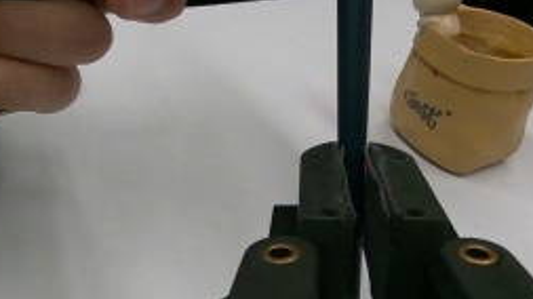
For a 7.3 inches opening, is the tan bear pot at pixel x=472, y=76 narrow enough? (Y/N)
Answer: Y
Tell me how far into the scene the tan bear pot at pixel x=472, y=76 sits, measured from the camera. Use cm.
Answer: 23.8 centimeters
